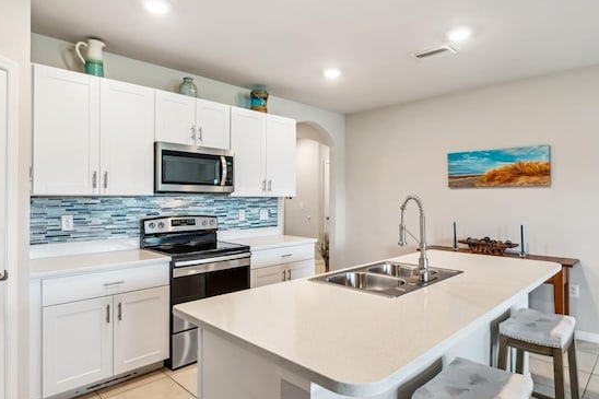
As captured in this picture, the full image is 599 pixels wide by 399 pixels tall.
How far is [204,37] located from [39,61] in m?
1.20

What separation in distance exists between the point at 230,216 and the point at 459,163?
259cm

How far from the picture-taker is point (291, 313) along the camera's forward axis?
137cm

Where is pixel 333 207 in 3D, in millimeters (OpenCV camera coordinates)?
(485, 106, 5127)

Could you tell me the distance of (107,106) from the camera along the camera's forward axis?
2658 mm

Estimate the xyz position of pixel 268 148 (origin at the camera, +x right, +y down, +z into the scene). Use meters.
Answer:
(-0.32, -0.53, 3.78)

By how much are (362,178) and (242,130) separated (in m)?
2.10

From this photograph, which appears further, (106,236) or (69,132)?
(106,236)

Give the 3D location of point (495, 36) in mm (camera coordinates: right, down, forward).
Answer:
(1434, -1191, 2648)

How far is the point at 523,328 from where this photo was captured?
1.92m

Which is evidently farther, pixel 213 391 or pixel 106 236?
pixel 106 236

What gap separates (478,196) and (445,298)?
2.79m

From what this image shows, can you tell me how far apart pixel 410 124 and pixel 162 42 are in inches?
118

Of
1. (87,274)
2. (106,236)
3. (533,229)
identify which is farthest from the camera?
(533,229)

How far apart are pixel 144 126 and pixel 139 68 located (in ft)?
2.11

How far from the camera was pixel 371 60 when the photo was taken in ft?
10.3

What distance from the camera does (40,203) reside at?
2610 millimetres

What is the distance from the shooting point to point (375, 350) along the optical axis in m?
1.04

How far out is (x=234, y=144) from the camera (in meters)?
3.47

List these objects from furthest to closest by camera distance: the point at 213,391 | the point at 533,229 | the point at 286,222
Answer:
the point at 286,222, the point at 533,229, the point at 213,391

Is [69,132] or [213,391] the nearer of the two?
[213,391]

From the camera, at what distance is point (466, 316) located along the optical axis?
1.31 m

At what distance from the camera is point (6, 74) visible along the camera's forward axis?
1941mm
